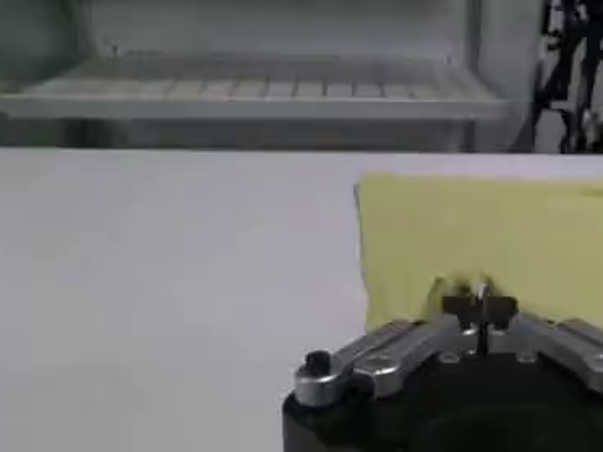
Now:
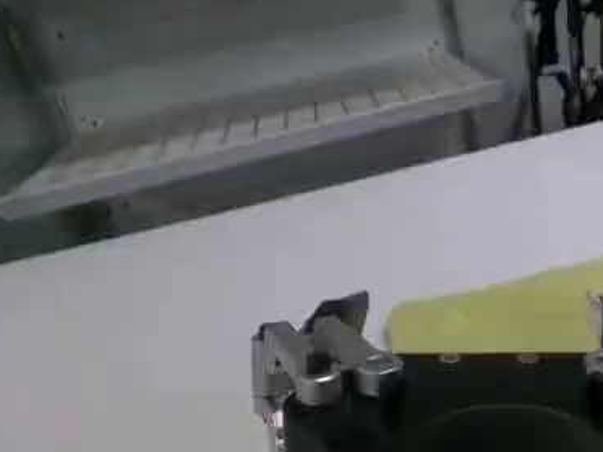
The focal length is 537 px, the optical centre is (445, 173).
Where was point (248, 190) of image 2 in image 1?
[244, 148]
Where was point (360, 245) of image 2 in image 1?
[325, 206]
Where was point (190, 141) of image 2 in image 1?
[200, 86]
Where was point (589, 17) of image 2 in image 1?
[602, 63]
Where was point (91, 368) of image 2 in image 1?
[53, 249]
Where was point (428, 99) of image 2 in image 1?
[433, 102]
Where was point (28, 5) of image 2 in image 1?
out of view
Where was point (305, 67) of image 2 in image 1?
[327, 45]
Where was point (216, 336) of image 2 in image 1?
[172, 249]
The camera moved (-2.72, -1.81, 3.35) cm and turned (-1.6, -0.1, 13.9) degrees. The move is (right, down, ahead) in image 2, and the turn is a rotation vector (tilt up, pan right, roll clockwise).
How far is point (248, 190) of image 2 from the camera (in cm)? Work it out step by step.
Match in image 1: (244, 148)
Lens distortion: small
Without the rotation = (244, 148) rotated by (1.6, 0.1, -13.9) degrees = (243, 182)
Disparity in y = 182 - 190 = -8 px, too small to triangulate
Estimated depth ≈ 128.9 cm
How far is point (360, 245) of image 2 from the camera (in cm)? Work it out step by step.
Match in image 1: (325, 206)
Lens distortion: small
Without the rotation = (325, 206) rotated by (1.6, 0.1, -13.9) degrees = (336, 219)
Disparity in y = 219 - 245 = -26 px
Pixels from centre = 219 - 173 = 46 px
Depth = (focal length × move down - pixels from centre × move ahead) / disparity = (537 × (-1.81) - 46 × 3.35) / (-26) = (-971.97 - 154.1) / (-26) = -1126.07 / (-26) = 43.3 cm
